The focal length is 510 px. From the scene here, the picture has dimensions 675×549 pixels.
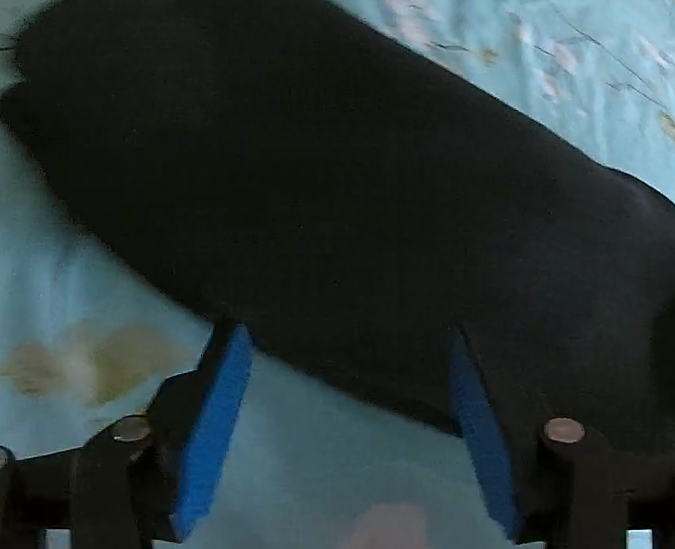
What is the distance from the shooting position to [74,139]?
0.138 m

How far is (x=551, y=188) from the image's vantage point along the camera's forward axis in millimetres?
198

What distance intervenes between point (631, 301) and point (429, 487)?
0.124 meters

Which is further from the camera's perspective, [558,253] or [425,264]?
[558,253]

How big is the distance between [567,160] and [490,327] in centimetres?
9.3

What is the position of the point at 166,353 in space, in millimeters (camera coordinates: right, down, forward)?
(-52, 25, 147)

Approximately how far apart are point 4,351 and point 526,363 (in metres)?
0.176

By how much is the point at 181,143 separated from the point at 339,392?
94 millimetres

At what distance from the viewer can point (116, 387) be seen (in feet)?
0.453

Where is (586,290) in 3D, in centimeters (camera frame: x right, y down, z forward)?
(10.4, 1.0, 19.3)

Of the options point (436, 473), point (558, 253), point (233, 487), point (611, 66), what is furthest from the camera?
point (611, 66)

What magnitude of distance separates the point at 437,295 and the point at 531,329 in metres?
0.043

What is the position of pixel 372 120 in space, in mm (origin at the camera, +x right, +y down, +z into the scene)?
(13, -55, 174)

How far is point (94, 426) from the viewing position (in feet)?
0.433

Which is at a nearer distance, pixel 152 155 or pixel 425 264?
pixel 152 155

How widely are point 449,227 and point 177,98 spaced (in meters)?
0.103

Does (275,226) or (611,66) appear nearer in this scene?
(275,226)

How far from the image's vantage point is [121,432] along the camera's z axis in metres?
0.078

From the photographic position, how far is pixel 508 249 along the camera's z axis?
0.182 metres

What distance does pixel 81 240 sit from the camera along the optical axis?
0.489ft

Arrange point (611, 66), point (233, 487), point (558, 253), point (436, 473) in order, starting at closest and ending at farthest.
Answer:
point (233, 487)
point (436, 473)
point (558, 253)
point (611, 66)

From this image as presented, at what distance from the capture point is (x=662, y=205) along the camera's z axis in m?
0.229

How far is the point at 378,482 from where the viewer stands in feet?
0.508
